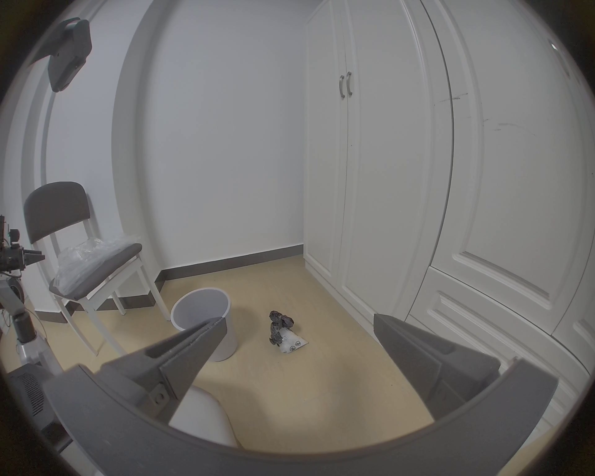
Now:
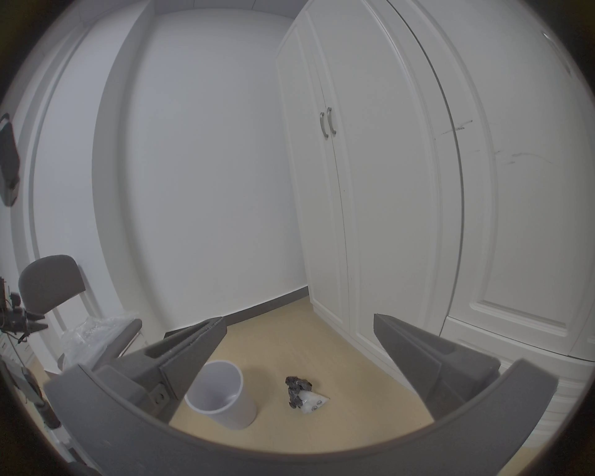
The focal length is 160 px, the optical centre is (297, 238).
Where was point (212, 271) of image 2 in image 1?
[215, 214]
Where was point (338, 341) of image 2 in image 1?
[324, 295]
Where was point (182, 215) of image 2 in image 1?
[194, 156]
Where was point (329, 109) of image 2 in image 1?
[349, 73]
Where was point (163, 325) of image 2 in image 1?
[160, 262]
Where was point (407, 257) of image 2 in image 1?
[399, 207]
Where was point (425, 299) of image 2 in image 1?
[410, 248]
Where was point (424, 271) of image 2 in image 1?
[412, 220]
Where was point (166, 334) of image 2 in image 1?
[162, 271]
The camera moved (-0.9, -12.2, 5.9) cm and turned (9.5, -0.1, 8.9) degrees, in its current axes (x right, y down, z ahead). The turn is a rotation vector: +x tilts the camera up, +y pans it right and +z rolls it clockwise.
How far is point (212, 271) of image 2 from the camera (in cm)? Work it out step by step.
Match in image 1: (215, 214)
Lens distortion: too large to triangulate
Depth by eye ≈ 94.6 cm
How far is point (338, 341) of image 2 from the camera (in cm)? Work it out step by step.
Match in image 1: (324, 295)
Lens distortion: too large to triangulate
Depth by eye ≈ 79.5 cm
